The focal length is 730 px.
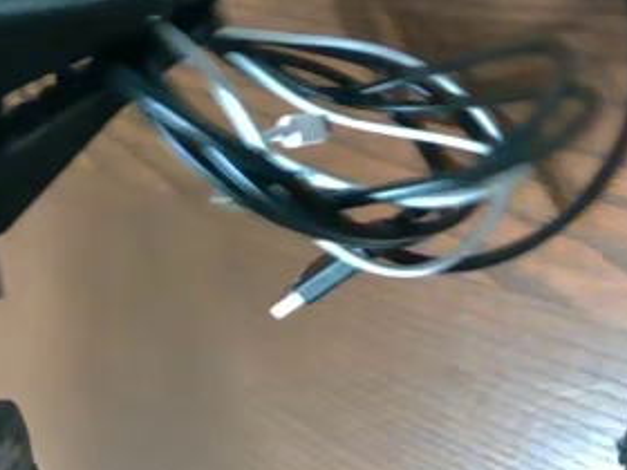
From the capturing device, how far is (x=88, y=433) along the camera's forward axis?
15.83 inches

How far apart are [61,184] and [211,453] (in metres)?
0.19

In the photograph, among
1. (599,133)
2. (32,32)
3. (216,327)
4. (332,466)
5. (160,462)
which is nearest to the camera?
(32,32)

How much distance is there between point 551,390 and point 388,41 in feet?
0.44

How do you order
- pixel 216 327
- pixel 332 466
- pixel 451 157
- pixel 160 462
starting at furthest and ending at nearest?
1. pixel 160 462
2. pixel 216 327
3. pixel 332 466
4. pixel 451 157

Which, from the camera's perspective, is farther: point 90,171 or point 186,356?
point 90,171

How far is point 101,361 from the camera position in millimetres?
395

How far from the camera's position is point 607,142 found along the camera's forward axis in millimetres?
212

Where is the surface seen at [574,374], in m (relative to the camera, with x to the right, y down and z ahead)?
(0.077, 0.041, 0.218)

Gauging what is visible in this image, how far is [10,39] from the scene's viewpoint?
0.455 feet

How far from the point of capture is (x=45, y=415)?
436 millimetres

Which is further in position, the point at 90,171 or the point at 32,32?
the point at 90,171

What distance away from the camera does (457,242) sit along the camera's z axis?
24.3 cm

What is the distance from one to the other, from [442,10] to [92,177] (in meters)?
0.23

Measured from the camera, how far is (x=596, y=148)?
0.703ft

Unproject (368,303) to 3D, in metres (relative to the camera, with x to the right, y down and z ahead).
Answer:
(0.020, 0.025, 0.272)

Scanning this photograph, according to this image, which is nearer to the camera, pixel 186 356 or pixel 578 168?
pixel 578 168

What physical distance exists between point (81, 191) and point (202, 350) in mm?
138

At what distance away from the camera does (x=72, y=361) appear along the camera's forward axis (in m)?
0.41

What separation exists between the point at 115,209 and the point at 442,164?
0.21 metres

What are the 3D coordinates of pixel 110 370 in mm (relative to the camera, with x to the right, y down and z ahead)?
(-108, 72, 390)

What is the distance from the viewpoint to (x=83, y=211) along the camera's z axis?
41.2cm

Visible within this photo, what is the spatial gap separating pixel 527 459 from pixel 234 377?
13.8cm
